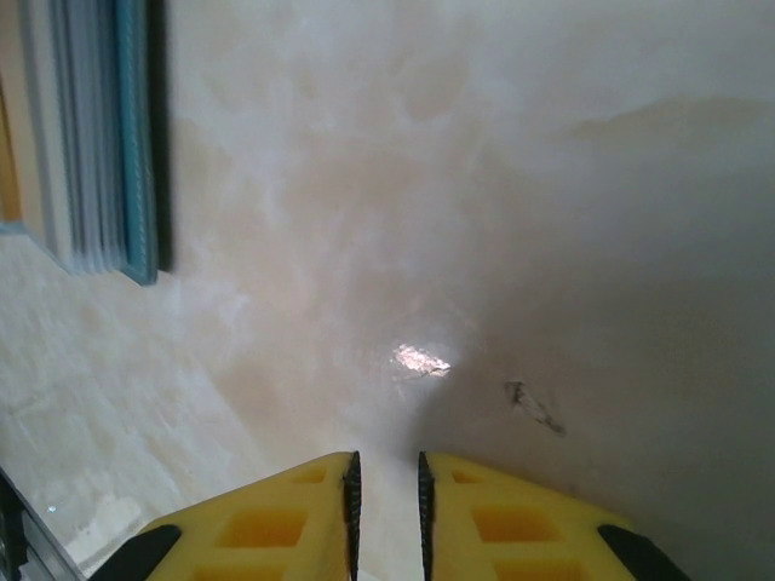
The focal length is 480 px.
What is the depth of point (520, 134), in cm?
7.4
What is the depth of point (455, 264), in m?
0.084
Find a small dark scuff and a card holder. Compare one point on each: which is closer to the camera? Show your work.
Small dark scuff: at (533, 406), depth ≈ 8.1 cm
Card holder: at (133, 145), depth ≈ 12.5 cm
Comparison: 8.1 < 12.5
Answer: small dark scuff
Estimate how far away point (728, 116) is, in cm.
5.8
